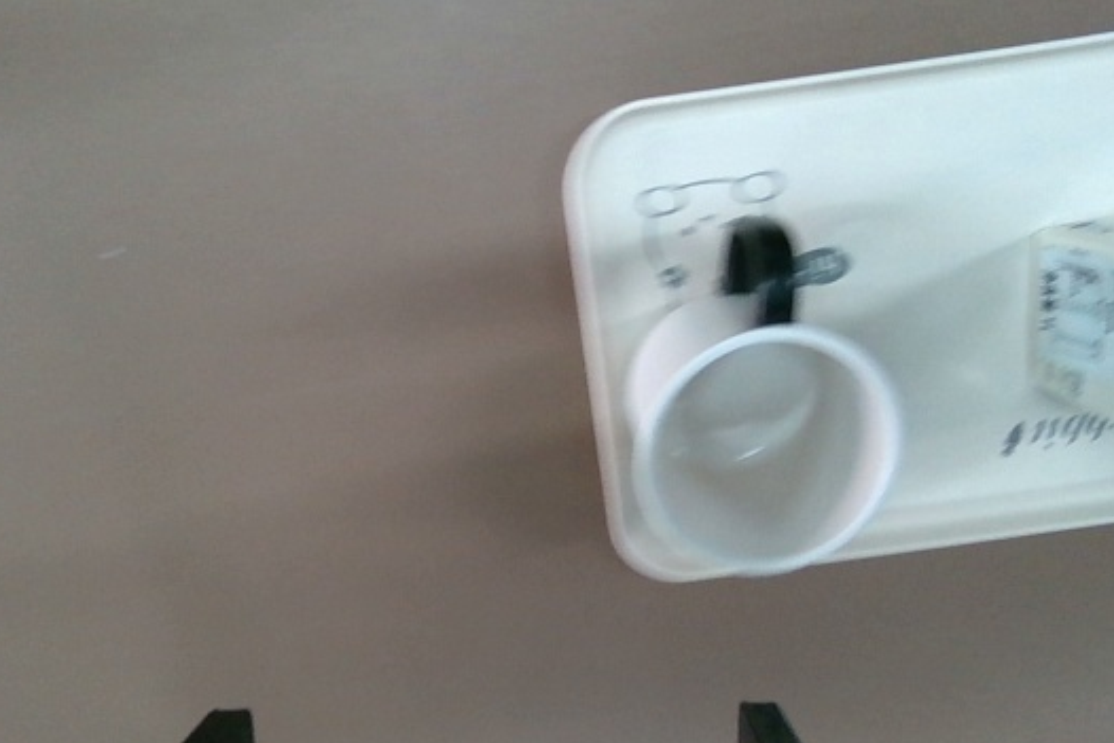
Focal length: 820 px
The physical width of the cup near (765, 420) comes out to 114 millimetres.
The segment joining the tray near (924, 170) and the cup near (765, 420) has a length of 126 millimetres.
